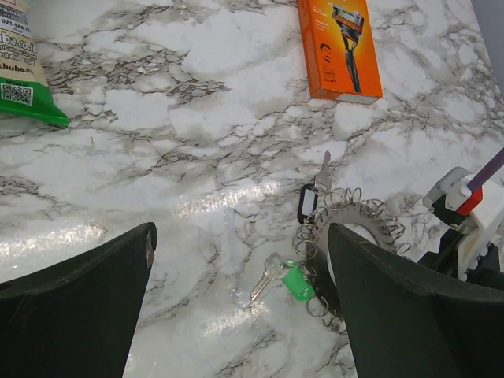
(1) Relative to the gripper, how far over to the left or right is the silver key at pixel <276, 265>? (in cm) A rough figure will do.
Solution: Right by 3 cm
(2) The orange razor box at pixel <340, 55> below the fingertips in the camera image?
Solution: No
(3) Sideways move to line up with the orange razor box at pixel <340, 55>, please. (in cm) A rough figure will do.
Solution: Right by 12 cm
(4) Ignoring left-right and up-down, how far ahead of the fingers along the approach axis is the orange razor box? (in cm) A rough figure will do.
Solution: 30 cm
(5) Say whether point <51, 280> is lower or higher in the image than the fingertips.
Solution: Lower
